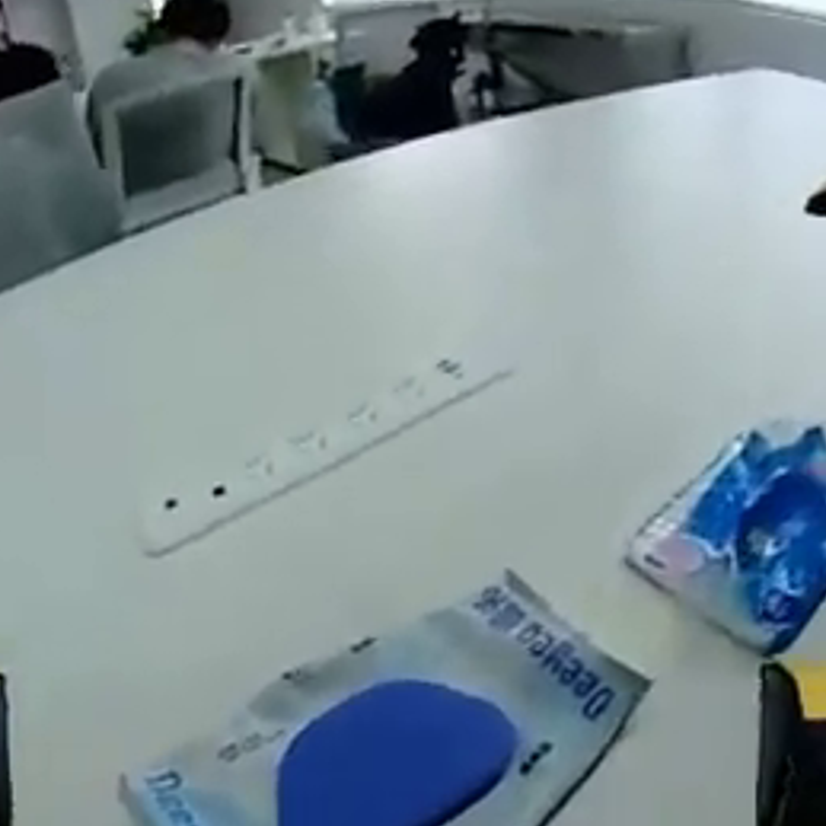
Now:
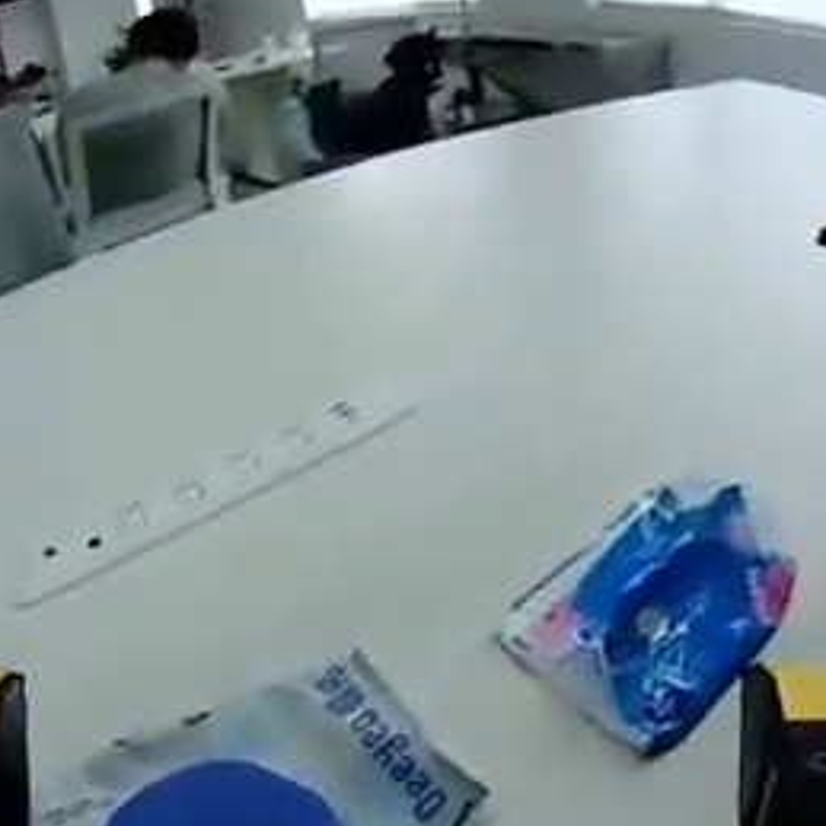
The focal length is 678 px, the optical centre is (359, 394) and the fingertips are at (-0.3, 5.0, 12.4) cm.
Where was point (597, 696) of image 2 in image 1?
[727, 603]
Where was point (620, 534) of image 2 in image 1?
[719, 471]
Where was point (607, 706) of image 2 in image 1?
[736, 610]
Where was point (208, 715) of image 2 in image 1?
[373, 642]
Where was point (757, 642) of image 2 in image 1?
out of view
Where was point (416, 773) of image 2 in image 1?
[584, 674]
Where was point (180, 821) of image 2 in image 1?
[359, 743]
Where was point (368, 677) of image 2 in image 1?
[525, 595]
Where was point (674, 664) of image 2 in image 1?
[783, 576]
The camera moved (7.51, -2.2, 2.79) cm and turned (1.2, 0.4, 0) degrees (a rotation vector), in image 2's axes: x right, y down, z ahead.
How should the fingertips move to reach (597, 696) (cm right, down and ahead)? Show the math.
In image 1: (727, 603)
Lens distortion: too large to triangulate
Depth ~ 25.7 cm
Right of the camera ~ 10.2 cm
Down from the camera ~ 13.0 cm
Offset = (right, down, depth) - fingertips = (10.2, 13.0, 25.7) - (-0.3, 5.0, 12.4) = (10.5, 8.0, 13.3) cm
Would the fingertips close on that exact spot? no
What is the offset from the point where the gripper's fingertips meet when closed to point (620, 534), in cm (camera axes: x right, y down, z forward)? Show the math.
In image 1: (719, 471)
Lens distortion: too large to triangulate
Depth ~ 34.2 cm
Right of the camera ~ 14.1 cm
Down from the camera ~ 7.6 cm
Offset = (right, down, depth) - fingertips = (14.1, 7.6, 34.2) - (-0.3, 5.0, 12.4) = (14.4, 2.6, 21.8) cm
Would the fingertips close on that exact spot? no
